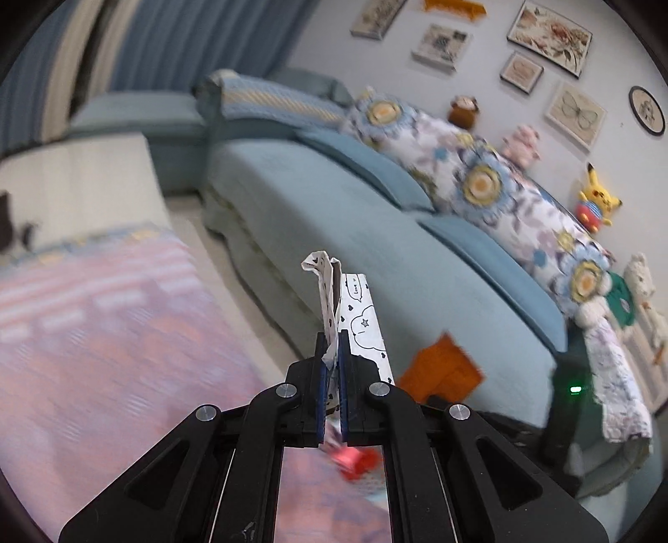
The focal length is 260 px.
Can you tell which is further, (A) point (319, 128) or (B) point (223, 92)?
(A) point (319, 128)

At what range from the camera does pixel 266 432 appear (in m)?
0.06

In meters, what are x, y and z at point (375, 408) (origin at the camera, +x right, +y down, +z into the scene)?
(0.014, 0.044, 0.077)

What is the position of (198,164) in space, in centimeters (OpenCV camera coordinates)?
(-65.5, -54.1, 103.1)

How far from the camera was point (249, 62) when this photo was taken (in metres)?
1.52

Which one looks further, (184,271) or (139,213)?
(139,213)

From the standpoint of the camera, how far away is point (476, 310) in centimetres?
56.0

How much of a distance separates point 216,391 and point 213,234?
0.95 meters

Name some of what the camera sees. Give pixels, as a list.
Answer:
- white patterned paper wrapper (359,318)

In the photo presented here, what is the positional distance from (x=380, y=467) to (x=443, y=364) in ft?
1.33

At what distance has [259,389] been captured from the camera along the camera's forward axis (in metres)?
0.26

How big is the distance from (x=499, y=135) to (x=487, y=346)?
3.559 ft

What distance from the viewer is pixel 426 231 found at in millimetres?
768

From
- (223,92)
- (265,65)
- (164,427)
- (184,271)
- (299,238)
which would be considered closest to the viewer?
(164,427)

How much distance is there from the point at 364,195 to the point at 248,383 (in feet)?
2.23

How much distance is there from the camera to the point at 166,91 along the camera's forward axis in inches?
49.73

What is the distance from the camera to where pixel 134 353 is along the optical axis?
21.6cm

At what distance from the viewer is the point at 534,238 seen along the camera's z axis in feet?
2.34
